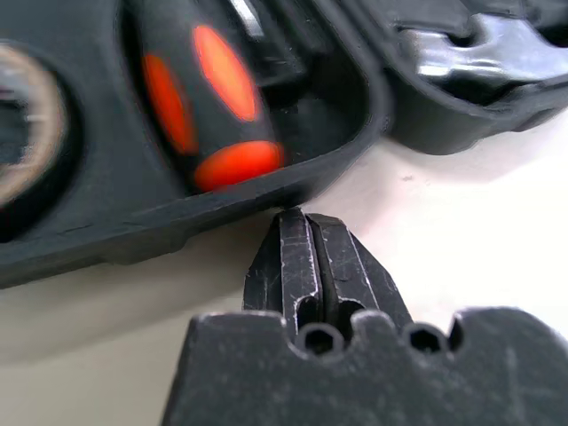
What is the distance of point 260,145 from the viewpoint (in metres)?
0.084

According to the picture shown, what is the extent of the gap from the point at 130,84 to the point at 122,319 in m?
0.062

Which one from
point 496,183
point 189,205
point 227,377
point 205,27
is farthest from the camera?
point 496,183

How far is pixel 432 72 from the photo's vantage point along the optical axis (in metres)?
0.105

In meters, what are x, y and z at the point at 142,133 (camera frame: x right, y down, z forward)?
(-0.035, -0.020, 0.090)

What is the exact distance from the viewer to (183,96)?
8.6 cm

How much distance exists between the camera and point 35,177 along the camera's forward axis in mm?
75

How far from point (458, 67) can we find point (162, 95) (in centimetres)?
8.7

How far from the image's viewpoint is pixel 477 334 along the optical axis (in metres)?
0.048

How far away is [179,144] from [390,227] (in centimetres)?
6.8

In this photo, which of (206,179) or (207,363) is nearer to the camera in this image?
(207,363)

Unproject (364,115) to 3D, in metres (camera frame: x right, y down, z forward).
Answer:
(0.022, -0.025, 0.092)

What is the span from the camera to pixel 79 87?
90 millimetres

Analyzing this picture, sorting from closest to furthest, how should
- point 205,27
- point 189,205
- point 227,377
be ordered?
point 227,377 < point 189,205 < point 205,27

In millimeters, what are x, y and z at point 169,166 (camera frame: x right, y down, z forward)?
(-28, -11, 89)

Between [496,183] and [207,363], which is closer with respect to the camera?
[207,363]

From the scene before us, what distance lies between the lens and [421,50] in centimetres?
10.7

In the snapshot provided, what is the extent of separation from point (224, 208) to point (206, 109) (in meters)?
0.028

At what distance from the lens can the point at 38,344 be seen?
0.084 meters

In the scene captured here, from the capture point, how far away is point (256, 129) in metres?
0.084

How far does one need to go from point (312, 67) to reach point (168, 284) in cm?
7.7

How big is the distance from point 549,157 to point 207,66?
0.433 feet

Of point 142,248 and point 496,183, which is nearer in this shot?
point 142,248
